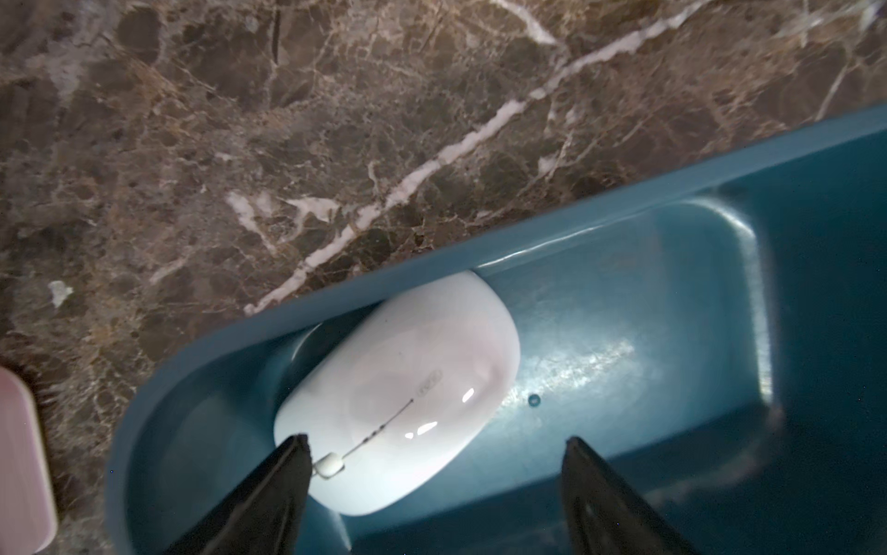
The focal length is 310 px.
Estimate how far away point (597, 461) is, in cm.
8.5
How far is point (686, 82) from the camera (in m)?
0.125
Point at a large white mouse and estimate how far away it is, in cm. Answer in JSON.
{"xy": [414, 382], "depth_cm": 10.6}
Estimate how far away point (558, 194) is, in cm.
13.1
